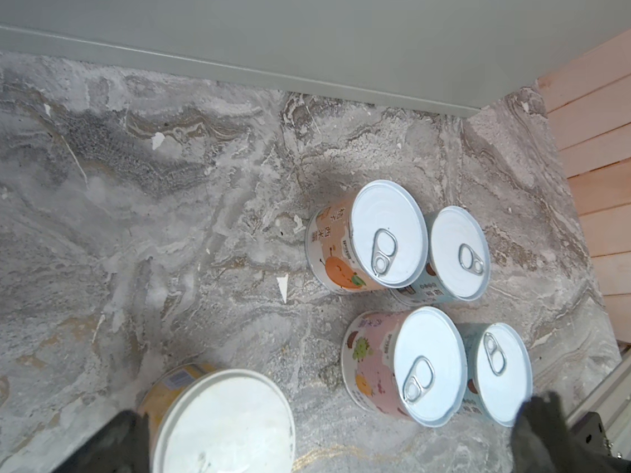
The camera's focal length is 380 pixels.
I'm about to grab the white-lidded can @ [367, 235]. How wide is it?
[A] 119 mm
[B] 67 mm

B

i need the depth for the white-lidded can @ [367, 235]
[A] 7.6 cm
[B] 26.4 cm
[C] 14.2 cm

B

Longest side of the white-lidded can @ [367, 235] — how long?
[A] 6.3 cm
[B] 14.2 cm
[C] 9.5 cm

C

